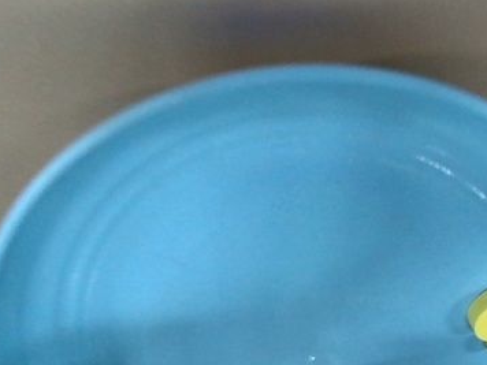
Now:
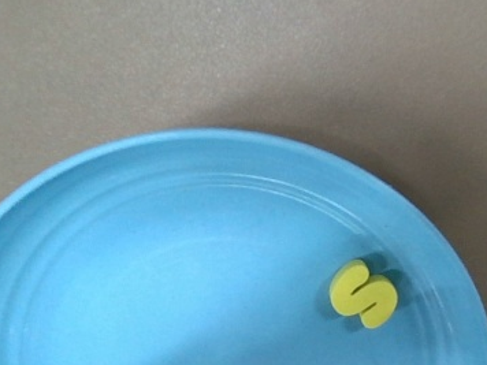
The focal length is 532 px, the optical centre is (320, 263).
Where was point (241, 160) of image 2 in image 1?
[472, 141]
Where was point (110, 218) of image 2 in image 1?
[272, 144]
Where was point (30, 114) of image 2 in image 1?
out of view
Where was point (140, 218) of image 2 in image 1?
[307, 156]
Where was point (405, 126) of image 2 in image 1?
out of view
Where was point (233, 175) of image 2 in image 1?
[444, 150]
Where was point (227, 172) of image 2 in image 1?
[441, 145]
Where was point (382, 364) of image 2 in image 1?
out of view
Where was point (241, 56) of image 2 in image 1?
out of view
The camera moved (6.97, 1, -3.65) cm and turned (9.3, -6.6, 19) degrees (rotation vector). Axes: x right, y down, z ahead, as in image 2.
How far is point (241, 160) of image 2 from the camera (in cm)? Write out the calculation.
In image 1: (472, 141)
Lens distortion: small
Without the rotation = (472, 141) rotated by (-9.3, 6.6, -19) degrees = (499, 173)
Shift in x = 499 - 241 = 258 px
Pixels from centre = 499 - 320 = 179 px
Depth = (focal length · move right - pixels from centre · move ahead) / shift = (532 · 6.97 - 179 · (-3.65)) / 258 = (3708.04 - (-653.35)) / 258 = 4361.39 / 258 = 16.9 cm
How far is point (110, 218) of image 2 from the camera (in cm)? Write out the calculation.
In image 1: (272, 144)
Lens distortion: small
Without the rotation = (272, 144) rotated by (-9.3, 6.6, -19) degrees = (312, 243)
Shift in x = 312 - 110 = 202 px
Pixels from centre = 312 - 320 = -8 px
Depth = (focal length · move right - pixels from centre · move ahead) / shift = (532 · 6.97 - (-8) · (-3.65)) / 202 = (3708.04 - 29.2) / 202 = 3678.84 / 202 = 18.2 cm
